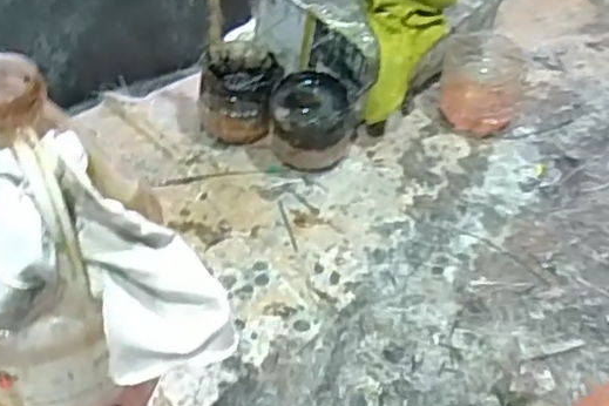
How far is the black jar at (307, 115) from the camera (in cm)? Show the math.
Endpoints: (312, 71), (312, 172)
Physical span ~ 10.0 cm
Apparent span = 172 - 71 = 101 px
Focal length ~ 720 px
Distance = focal length * physical span / apparent span = 720 * 10.0 / 101 = 71.3 cm
